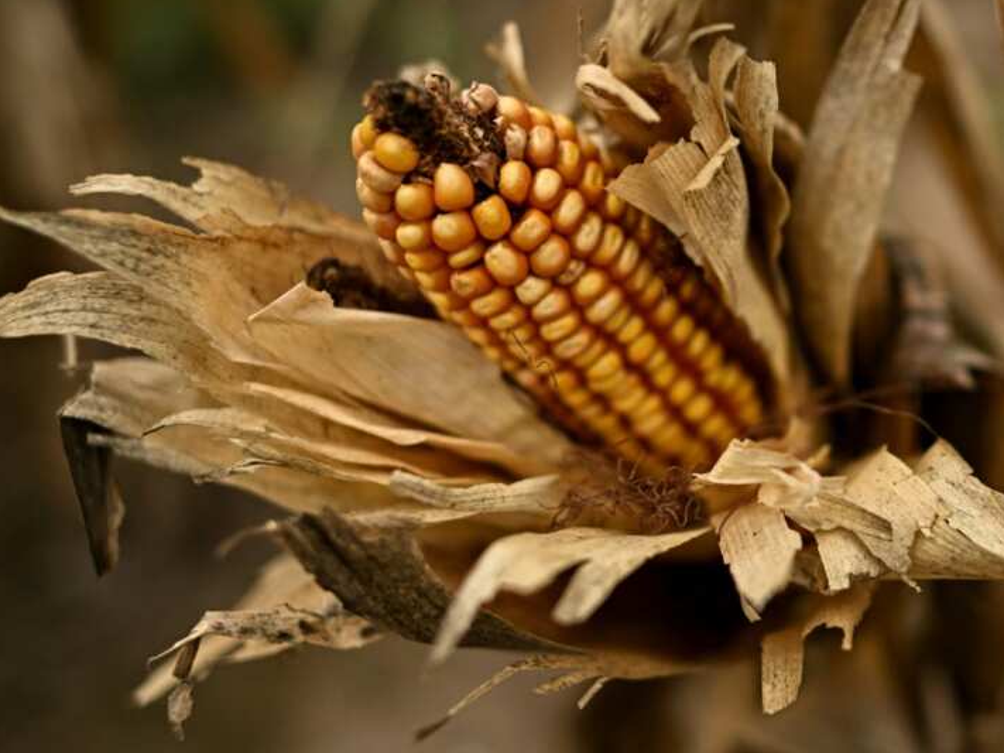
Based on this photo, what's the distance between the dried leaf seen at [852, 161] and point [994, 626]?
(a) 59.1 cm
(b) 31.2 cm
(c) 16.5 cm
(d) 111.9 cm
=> c
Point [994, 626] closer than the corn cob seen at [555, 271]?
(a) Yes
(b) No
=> b
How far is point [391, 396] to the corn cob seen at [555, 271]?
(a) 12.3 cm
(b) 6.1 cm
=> b
